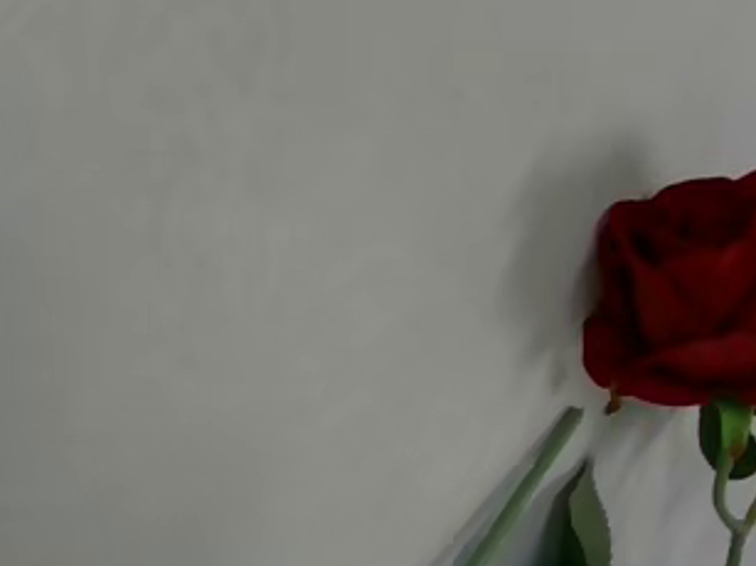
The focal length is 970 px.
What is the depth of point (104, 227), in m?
0.25
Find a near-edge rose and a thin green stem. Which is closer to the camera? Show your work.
Near-edge rose: at (693, 291), depth: about 31.9 cm
Thin green stem: at (557, 439), depth: about 37.4 cm
Comparison: 31.9 < 37.4
Answer: near-edge rose
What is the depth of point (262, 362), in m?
0.28
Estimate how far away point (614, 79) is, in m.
0.35
